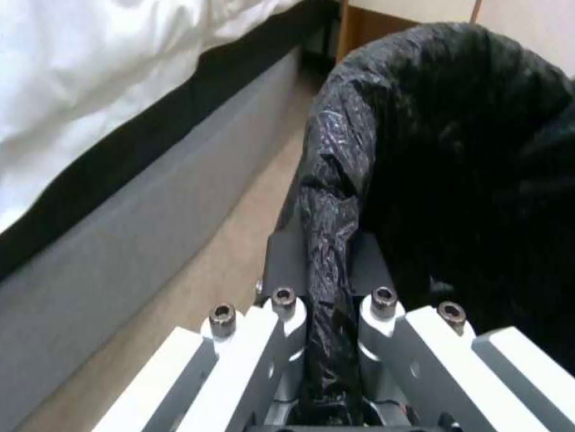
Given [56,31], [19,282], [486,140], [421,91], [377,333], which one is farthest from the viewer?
[19,282]

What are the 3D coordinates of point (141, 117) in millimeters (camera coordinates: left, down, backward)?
(204, -103, -431)

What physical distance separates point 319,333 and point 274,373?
0.055ft

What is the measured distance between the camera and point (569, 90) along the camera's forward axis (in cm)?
16.7

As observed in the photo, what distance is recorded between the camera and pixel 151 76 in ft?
1.313

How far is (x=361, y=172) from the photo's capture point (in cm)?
11.5

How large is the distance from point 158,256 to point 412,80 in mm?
509

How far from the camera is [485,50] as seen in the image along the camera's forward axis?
0.504 feet

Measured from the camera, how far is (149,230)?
0.513m

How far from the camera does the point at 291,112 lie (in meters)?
1.135

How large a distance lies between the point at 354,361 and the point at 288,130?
0.986 m

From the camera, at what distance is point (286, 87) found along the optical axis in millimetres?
1006

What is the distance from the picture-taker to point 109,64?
0.330 metres

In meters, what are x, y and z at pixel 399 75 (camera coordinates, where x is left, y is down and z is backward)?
(-0.051, -0.048, -0.140)

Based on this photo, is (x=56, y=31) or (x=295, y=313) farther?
(x=56, y=31)

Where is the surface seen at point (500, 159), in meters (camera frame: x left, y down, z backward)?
(-0.127, -0.025, -0.182)

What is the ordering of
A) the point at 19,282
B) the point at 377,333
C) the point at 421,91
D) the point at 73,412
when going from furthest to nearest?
the point at 73,412 → the point at 19,282 → the point at 421,91 → the point at 377,333

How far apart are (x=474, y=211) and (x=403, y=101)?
0.091 m

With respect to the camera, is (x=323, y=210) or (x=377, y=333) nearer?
(x=377, y=333)

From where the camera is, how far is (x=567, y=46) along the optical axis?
1.093 meters

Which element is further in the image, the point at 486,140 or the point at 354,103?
the point at 486,140

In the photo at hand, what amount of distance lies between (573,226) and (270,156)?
2.593 feet

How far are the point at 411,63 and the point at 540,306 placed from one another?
15.5cm
